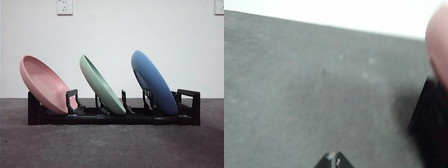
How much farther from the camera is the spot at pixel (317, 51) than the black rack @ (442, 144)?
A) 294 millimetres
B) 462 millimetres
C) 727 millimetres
A
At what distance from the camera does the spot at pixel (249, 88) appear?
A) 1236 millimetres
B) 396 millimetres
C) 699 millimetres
B
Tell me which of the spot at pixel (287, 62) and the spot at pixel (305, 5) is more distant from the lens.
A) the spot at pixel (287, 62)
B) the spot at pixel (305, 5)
B
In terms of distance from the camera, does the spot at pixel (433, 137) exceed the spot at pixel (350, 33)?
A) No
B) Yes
A
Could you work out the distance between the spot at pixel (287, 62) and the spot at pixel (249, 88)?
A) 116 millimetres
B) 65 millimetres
A
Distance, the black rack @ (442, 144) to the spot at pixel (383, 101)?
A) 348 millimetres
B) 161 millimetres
B
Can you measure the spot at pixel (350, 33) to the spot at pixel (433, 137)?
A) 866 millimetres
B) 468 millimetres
B
